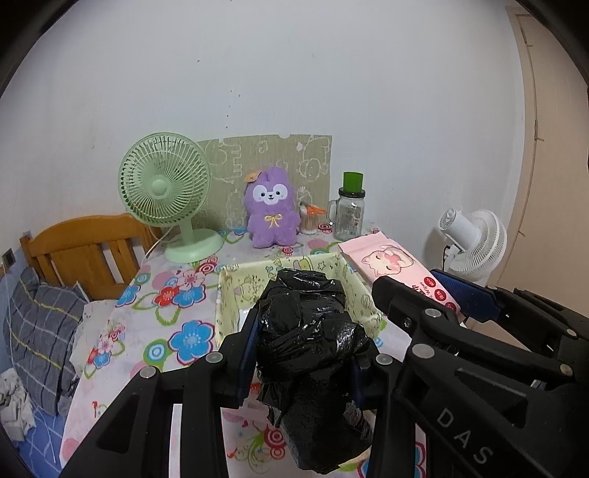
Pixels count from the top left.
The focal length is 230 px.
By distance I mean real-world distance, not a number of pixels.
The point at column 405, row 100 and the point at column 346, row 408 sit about 81.3 centimetres from each other.
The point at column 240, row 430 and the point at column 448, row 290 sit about 26.7 centimetres from each other.
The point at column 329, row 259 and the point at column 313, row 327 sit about 28.5 centimetres from each other.
